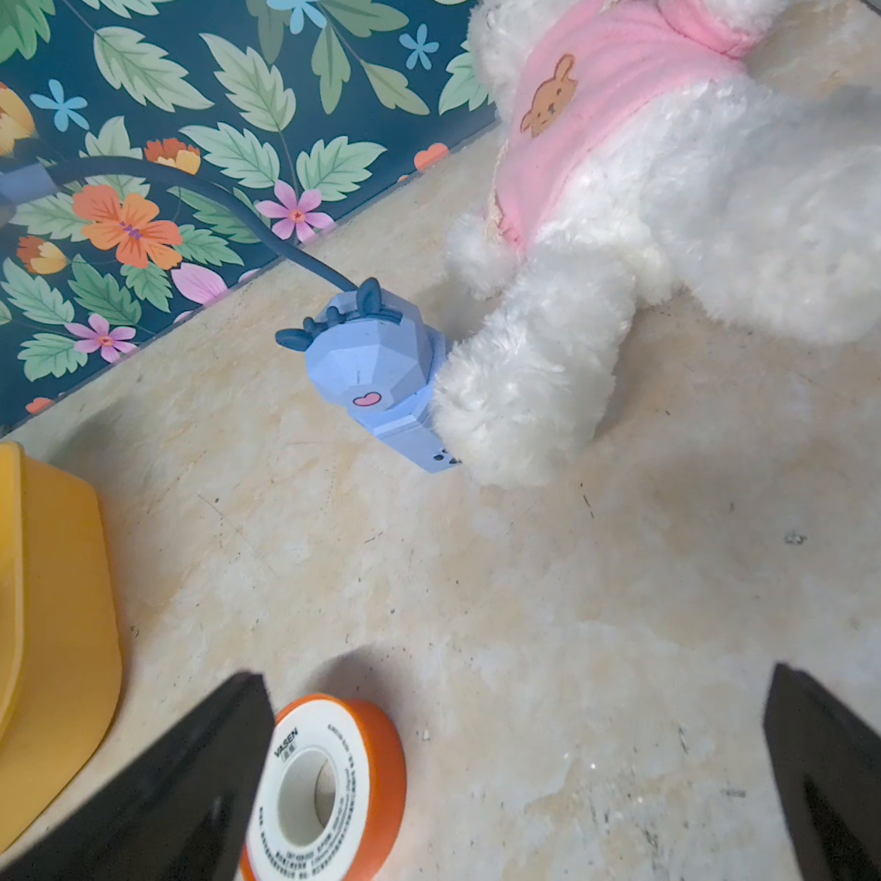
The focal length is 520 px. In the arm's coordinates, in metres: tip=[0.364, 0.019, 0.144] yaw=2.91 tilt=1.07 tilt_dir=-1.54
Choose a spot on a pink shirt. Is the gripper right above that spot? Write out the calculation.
Pink shirt: at (616, 57)
Spot straight below the gripper: (651, 726)
Offset right in the picture: about 0.040 m (as if seen from straight overhead; perspective puts the point's pixel left of the landing spot)
Offset up in the picture: about 0.233 m
Picture right, in the arm's axes = (cos(yaw), sin(yaw)) = (cos(2.91), sin(2.91)) = (-0.973, 0.230)
Picture up, in the arm's axes = (-sin(yaw), cos(yaw)) = (-0.230, -0.973)
Move = offset right * picture right + offset up * picture up = 0.040 * (-0.973, 0.230) + 0.233 * (-0.230, -0.973) = (-0.093, -0.218) m
Target = tip + move = (0.364, 0.019) + (-0.093, -0.218) = (0.271, -0.199) m
Distance to move = sqrt((-0.093)^2 + (-0.218)^2) = 0.237 m
Lined up (within 0.02 m)? 0.237 >= 0.02, so no
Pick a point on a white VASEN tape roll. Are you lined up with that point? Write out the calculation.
White VASEN tape roll: at (305, 840)
Spot straight below the gripper: (651, 726)
Offset right in the picture: about -0.147 m
Offset up in the picture: about -0.039 m
Picture right, in the arm's axes = (cos(yaw), sin(yaw)) = (cos(2.91), sin(2.91)) = (-0.973, 0.230)
Picture up, in the arm's axes = (-sin(yaw), cos(yaw)) = (-0.230, -0.973)
Move = offset right * picture right + offset up * picture up = -0.147 * (-0.973, 0.230) + (-0.039) * (-0.230, -0.973) = (0.152, 0.004) m
Target = tip + move = (0.364, 0.019) + (0.152, 0.004) = (0.516, 0.023) m
Distance to move = sqrt(0.152^2 + 0.004^2) = 0.152 m
Lined up (within 0.02 m)? 0.152 >= 0.02, so no
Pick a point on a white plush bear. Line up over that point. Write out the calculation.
White plush bear: at (668, 179)
Spot straight below the gripper: (651, 726)
Offset right in the picture: about 0.048 m
Offset up in the picture: about 0.156 m
Picture right, in the arm's axes = (cos(yaw), sin(yaw)) = (cos(2.91), sin(2.91)) = (-0.973, 0.230)
Picture up, in the arm's axes = (-sin(yaw), cos(yaw)) = (-0.230, -0.973)
Move = offset right * picture right + offset up * picture up = 0.048 * (-0.973, 0.230) + 0.156 * (-0.230, -0.973) = (-0.083, -0.141) m
Target = tip + move = (0.364, 0.019) + (-0.083, -0.141) = (0.281, -0.122) m
Distance to move = sqrt((-0.083)^2 + (-0.141)^2) = 0.164 m
Lined up before the move (within 0.02 m)? 0.164 >= 0.02, so no
